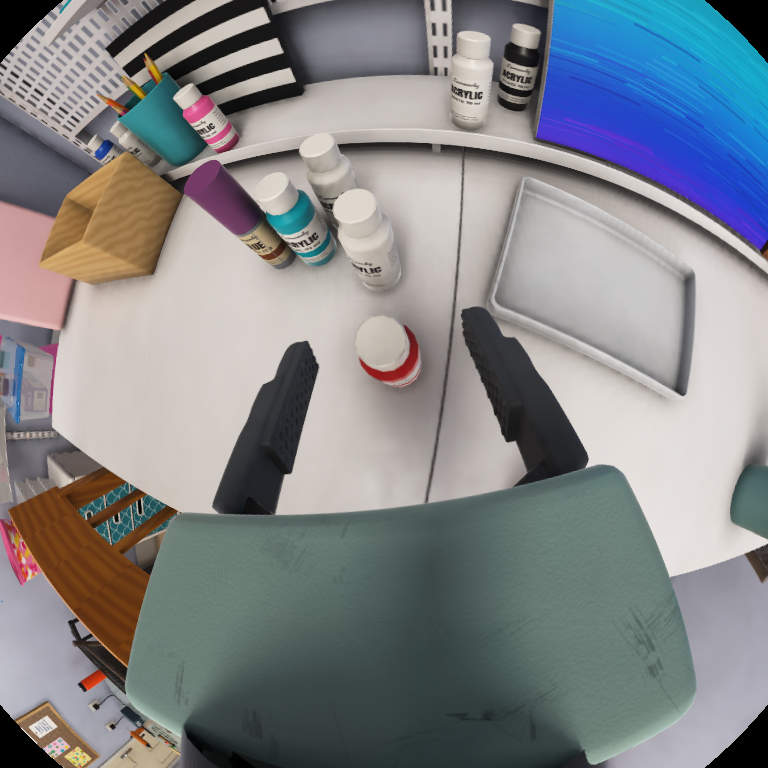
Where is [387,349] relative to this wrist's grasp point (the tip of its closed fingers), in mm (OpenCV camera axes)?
(1, 7, 2)

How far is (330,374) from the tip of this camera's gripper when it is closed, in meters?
0.116

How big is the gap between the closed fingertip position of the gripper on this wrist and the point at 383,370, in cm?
2.2

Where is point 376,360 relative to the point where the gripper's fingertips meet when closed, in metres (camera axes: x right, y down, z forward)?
(-0.004, 0.012, 0.002)

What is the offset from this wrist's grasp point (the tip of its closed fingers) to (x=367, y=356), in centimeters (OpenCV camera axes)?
(-0.9, 1.0, 0.3)

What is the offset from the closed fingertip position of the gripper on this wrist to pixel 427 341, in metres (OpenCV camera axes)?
(0.033, -0.011, 0.097)

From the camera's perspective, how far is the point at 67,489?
0.252m

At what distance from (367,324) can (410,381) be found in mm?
79

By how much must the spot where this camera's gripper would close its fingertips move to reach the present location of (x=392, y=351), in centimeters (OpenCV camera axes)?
(0.3, 0.8, 0.1)

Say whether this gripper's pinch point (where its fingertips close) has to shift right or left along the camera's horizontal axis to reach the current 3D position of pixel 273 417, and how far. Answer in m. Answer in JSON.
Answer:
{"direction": "left", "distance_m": 0.036}

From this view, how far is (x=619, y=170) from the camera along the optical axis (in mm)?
177

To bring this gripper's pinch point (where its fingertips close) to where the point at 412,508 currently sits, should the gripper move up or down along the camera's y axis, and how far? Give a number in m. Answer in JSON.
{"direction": "down", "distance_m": 0.041}

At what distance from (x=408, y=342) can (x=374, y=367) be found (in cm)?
2.0

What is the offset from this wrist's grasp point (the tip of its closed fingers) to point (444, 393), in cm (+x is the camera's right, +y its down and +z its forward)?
(4.5, 2.9, 9.4)

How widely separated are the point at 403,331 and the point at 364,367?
0.119 feet

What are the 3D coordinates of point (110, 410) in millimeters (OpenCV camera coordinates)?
(-363, 35, 283)

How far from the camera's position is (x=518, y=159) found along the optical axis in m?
0.227

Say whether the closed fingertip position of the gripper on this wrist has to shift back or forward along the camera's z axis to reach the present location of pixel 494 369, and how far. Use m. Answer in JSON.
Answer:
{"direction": "back", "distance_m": 0.047}

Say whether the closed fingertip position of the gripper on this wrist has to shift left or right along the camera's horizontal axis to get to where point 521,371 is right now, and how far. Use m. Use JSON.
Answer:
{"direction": "right", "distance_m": 0.039}

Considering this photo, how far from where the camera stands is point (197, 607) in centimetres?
3.1
